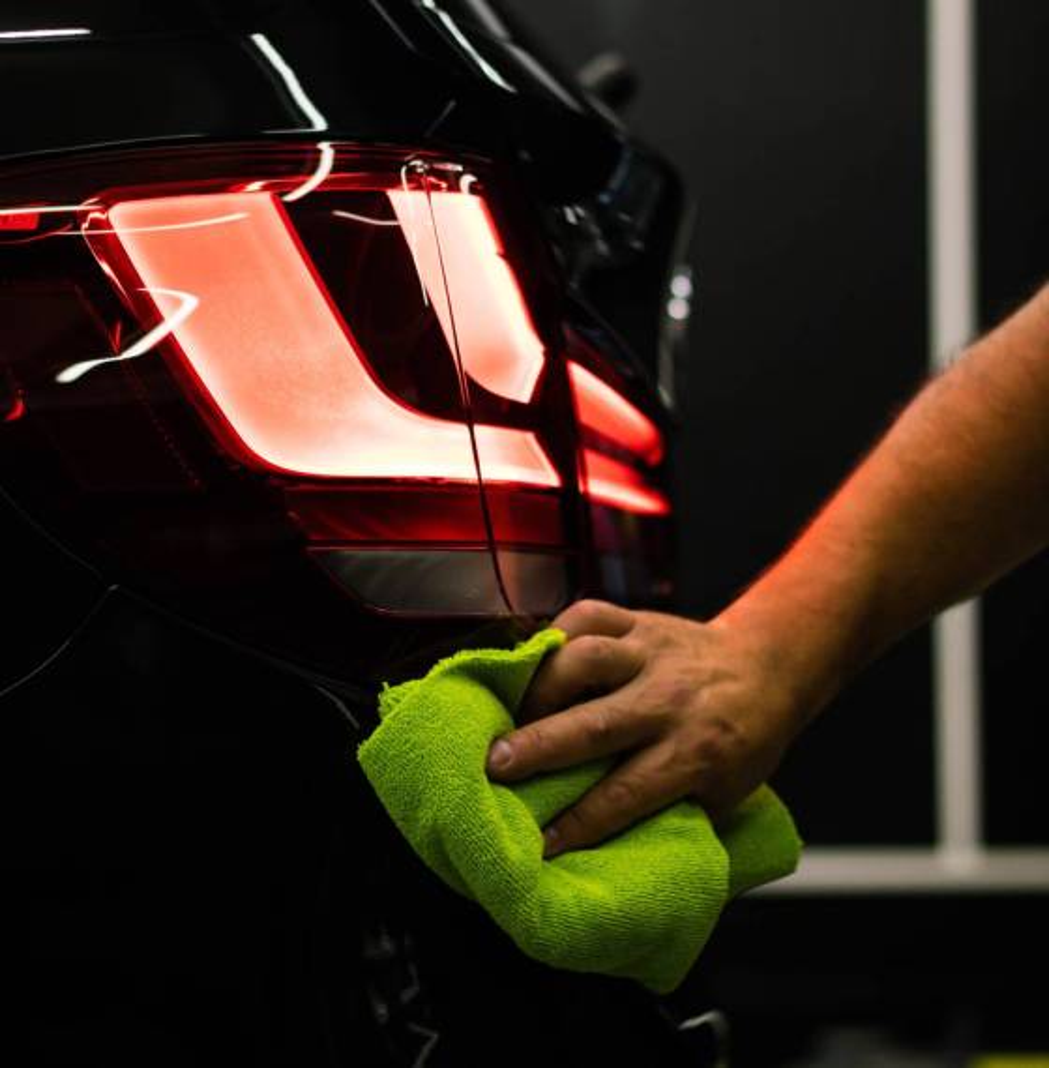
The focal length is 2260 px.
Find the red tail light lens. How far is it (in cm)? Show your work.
Pixel: (291, 345)
Opposite edges: (111, 207), (557, 484)
Size in the image = √((557 − 111)² + (484 − 207)²) = 525 px
True size ≈ 27.8 cm
Distance = focal length × true size / size in the image = 2260 × 27.8 / 525 = 119.7 cm
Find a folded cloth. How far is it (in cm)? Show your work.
Pixel: (504, 825)
Opposite edges: (377, 727), (714, 922)
Size in the image = √((714 − 377)² + (922 − 727)²) = 389 px
True size ≈ 20.9 cm
Distance = focal length × true size / size in the image = 2260 × 20.9 / 389 = 121.4 cm
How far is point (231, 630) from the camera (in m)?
1.18
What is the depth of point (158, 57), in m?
1.22
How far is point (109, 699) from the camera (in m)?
1.17
